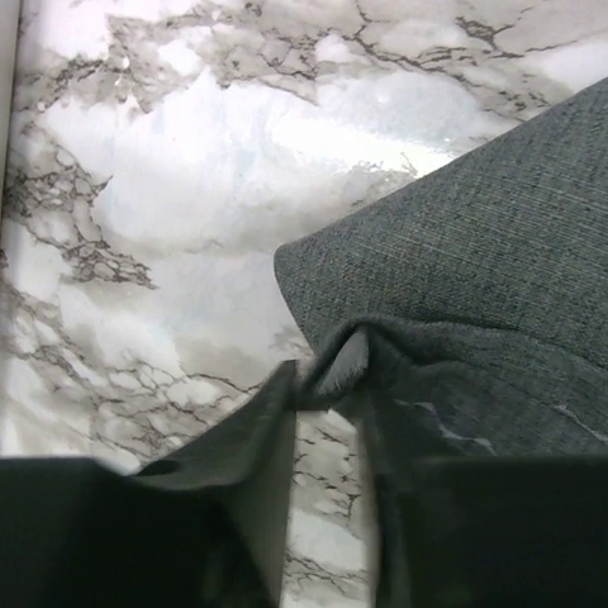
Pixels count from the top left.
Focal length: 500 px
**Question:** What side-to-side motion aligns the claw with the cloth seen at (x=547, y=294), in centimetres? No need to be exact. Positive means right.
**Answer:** 6

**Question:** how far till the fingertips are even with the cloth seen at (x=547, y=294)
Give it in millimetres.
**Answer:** 9

